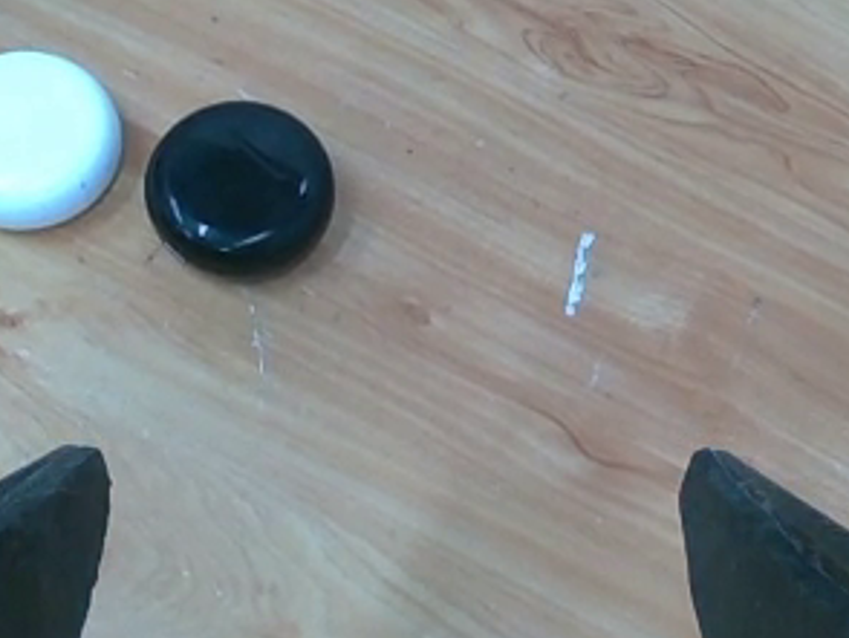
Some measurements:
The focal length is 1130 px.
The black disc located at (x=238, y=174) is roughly 4.8 centimeters across.
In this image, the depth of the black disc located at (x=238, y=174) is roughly 28.8 centimeters.
